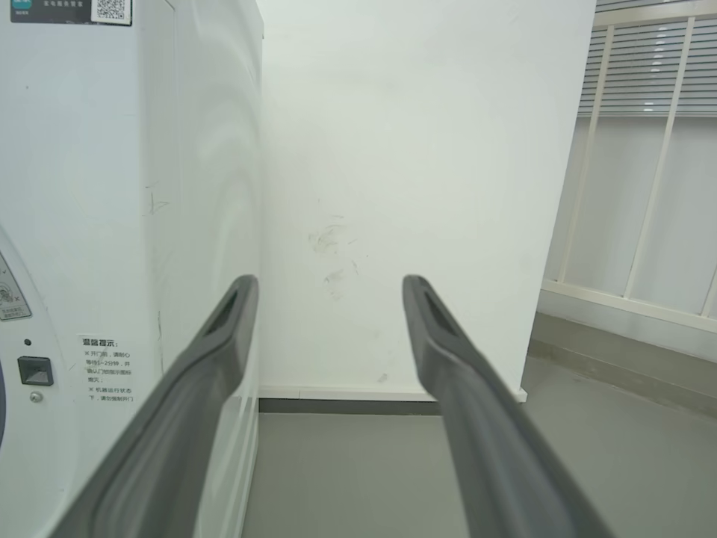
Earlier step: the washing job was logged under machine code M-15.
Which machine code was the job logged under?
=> The job was logged under machine code M-15.
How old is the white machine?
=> Can't tell from the photo.
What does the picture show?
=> Two grey gripper fingers point into a room with a white machine on the left, a scuffed white wall ahead and a grey floor.
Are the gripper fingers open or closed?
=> Open.
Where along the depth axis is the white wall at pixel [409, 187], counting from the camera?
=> About 0.866 metres.
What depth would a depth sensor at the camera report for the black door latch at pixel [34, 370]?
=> About 0.243 metres.
